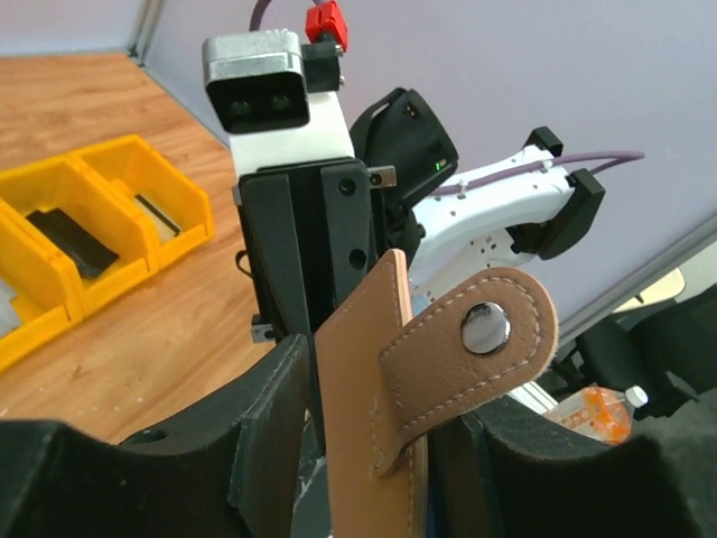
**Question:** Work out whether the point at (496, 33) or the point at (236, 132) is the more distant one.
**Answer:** The point at (496, 33)

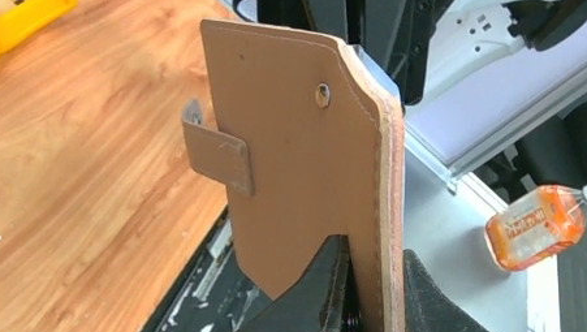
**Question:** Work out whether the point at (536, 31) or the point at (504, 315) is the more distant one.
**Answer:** The point at (504, 315)

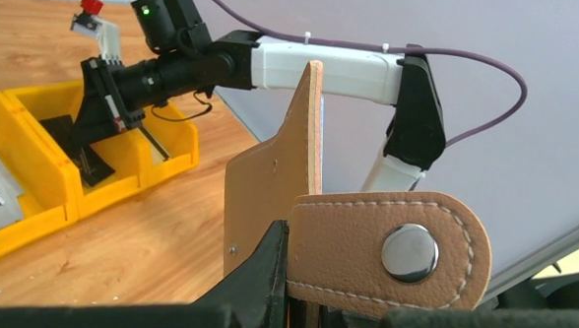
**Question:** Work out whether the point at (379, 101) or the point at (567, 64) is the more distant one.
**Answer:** The point at (567, 64)

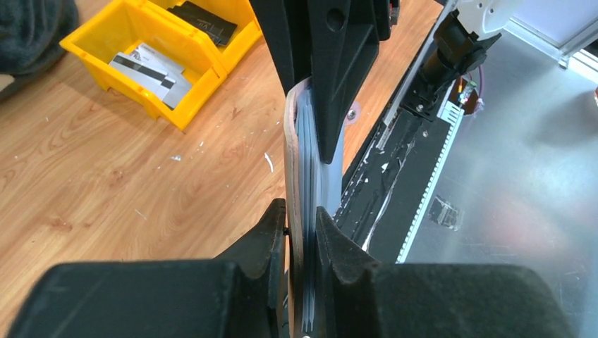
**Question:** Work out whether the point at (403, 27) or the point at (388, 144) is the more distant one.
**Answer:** The point at (403, 27)

